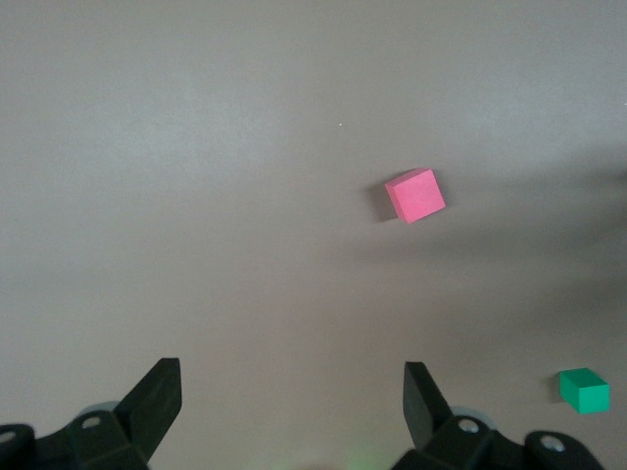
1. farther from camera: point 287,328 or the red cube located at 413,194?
point 287,328
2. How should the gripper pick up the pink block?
Grip it by two opposite sides
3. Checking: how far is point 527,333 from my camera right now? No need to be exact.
65 cm
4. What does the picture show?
A black two-fingered gripper is over a plain greyish surface with a pink block and a green block on it.
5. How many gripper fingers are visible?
Two black fingers
